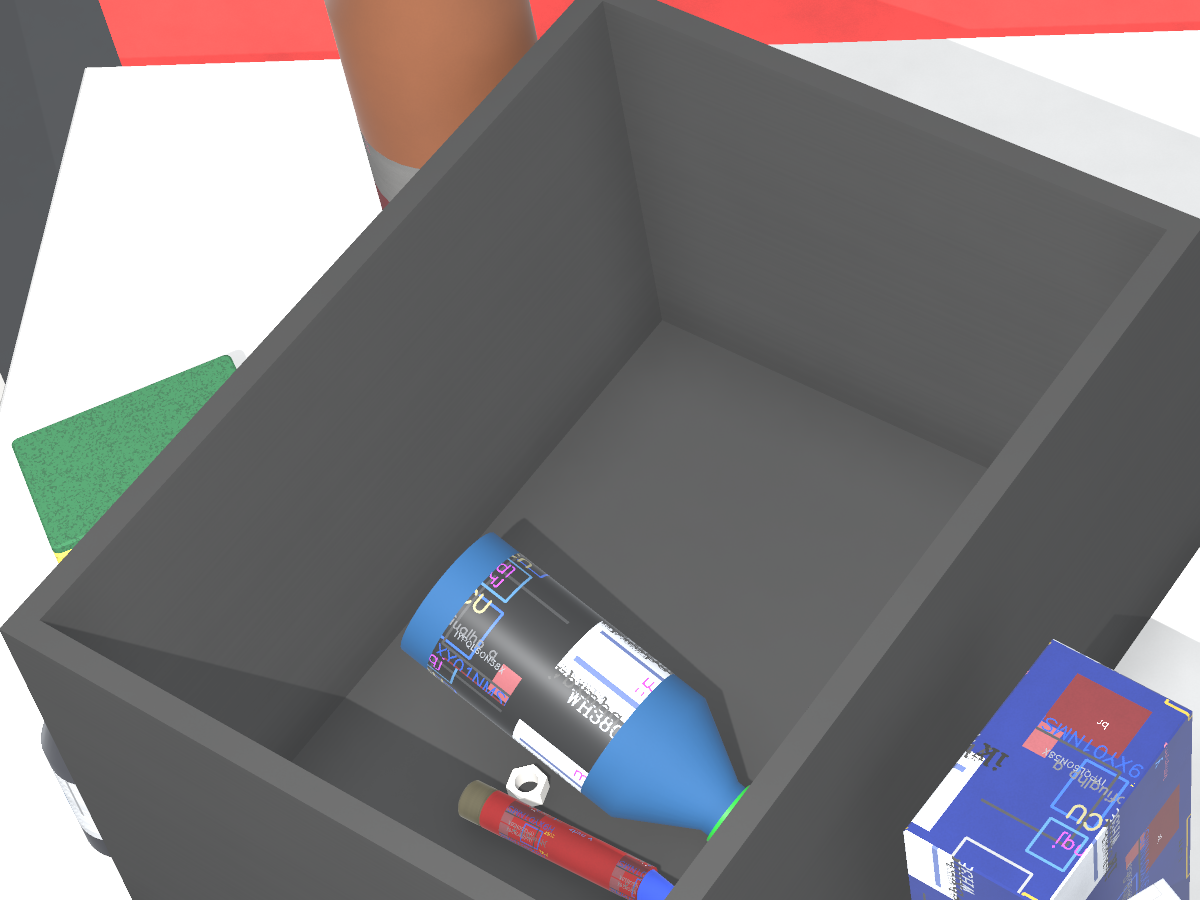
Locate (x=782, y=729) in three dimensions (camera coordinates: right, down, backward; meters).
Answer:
(0.080, 0.123, -1.429)

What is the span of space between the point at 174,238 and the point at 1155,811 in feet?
2.16

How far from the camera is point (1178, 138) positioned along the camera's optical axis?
161.4cm

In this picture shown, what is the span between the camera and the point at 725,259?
59.33 inches

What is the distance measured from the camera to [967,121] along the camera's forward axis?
1640mm

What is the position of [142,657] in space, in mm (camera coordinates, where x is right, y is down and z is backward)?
(-186, 84, -1318)

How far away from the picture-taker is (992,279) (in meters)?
1.39

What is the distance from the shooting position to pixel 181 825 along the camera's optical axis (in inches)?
50.73

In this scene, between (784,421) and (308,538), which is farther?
(784,421)

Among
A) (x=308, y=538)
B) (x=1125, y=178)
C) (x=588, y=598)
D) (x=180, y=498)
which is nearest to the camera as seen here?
(x=180, y=498)

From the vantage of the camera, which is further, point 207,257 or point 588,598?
point 207,257

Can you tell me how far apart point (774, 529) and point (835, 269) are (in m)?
0.13

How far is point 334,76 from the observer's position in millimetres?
1721

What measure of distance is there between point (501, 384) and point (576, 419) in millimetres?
83

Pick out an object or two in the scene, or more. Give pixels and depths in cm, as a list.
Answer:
- bottle [573, 690]: 136.8 cm

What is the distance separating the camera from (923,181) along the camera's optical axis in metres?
1.37

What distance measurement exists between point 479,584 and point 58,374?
336mm

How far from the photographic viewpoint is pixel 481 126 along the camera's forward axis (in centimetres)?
137.6
